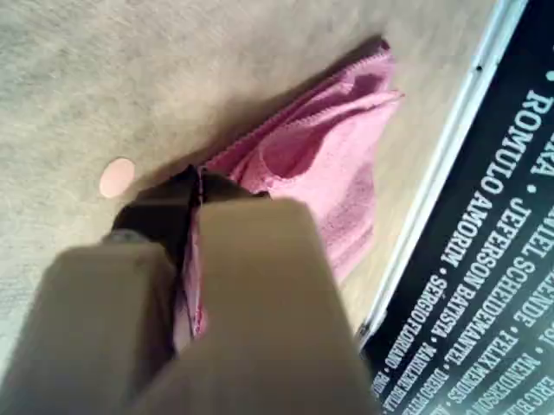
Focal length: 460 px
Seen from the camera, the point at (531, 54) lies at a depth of 47.3 centimeters.
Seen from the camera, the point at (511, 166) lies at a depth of 56.1 centimeters.
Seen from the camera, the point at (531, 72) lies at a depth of 48.2 centimeters.
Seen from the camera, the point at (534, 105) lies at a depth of 50.0 centimeters.
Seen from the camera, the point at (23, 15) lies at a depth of 8.2 centimeters.
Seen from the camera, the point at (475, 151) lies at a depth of 57.8 centimeters.
